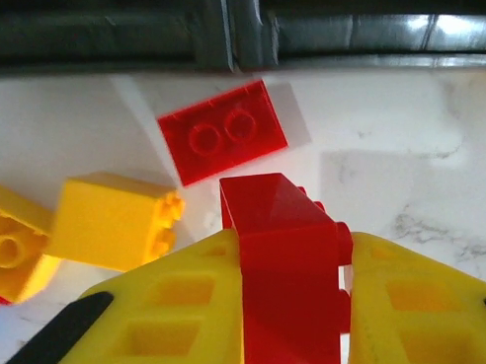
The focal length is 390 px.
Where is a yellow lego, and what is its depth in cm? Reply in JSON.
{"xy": [114, 220], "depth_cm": 15.2}
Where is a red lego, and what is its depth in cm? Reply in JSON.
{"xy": [228, 130], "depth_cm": 16.6}
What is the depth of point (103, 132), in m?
0.183
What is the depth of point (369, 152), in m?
0.190
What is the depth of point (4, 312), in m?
0.180
